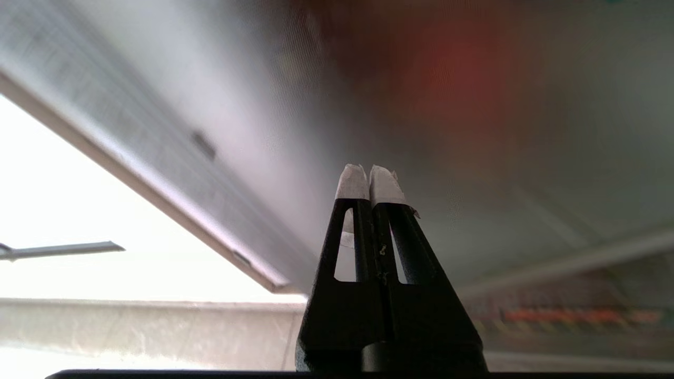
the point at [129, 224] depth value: 1.11 metres
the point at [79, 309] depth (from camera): 2.21 metres
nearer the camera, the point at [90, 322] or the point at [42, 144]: the point at [42, 144]
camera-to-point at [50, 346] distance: 2.11 metres
